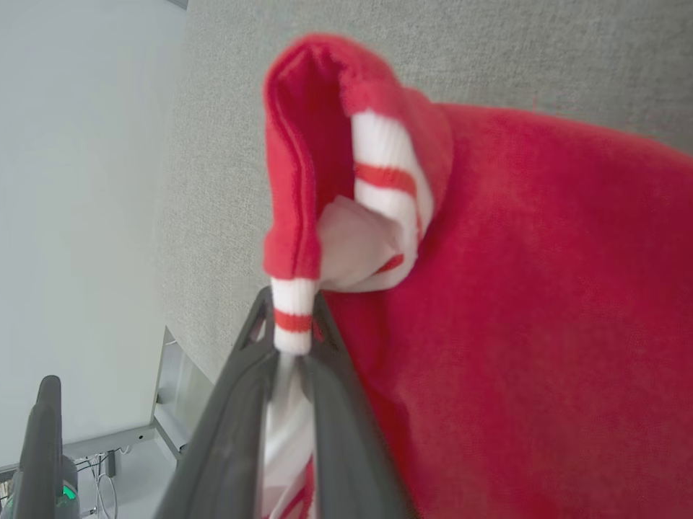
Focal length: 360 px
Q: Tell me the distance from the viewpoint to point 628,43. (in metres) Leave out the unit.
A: 0.114
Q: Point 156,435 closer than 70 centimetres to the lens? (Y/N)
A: N
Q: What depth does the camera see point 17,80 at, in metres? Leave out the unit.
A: 0.550
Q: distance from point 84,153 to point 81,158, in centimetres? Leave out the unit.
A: 1.1
